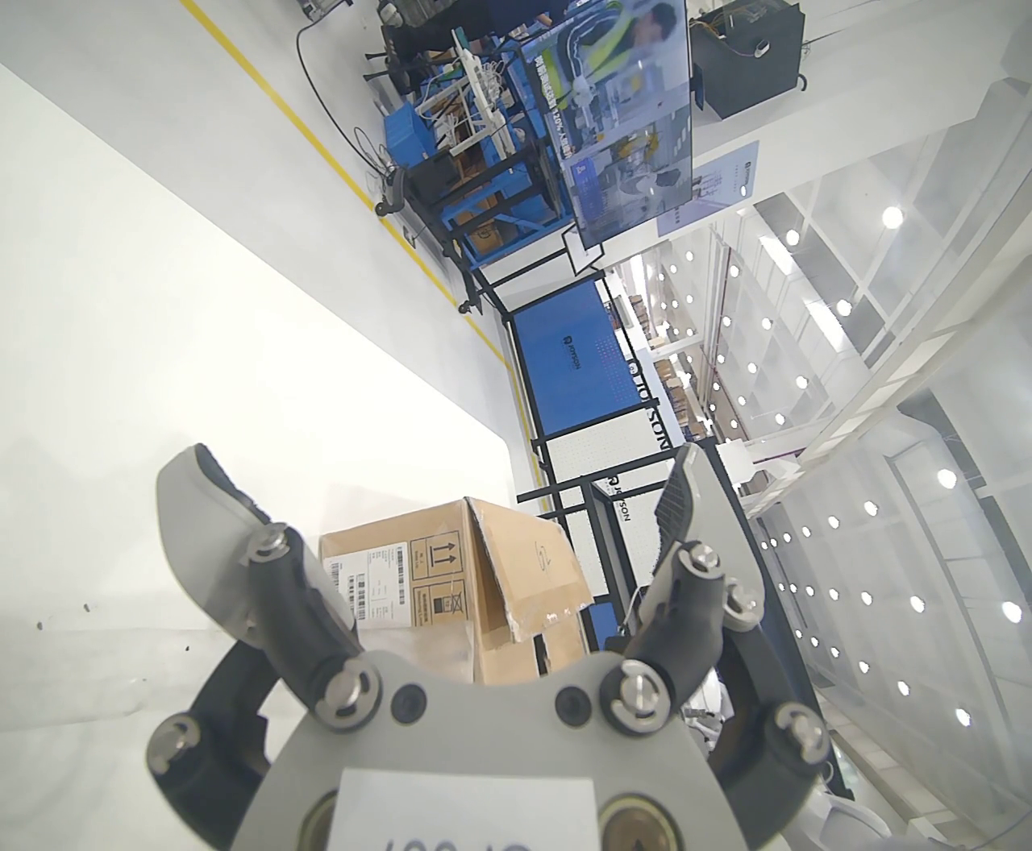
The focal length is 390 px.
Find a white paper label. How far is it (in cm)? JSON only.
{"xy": [374, 583], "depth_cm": 30.5}
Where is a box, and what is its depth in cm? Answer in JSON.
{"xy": [500, 568], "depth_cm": 28.4}
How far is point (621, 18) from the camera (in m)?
1.822
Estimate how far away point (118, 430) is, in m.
0.244
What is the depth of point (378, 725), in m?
0.054
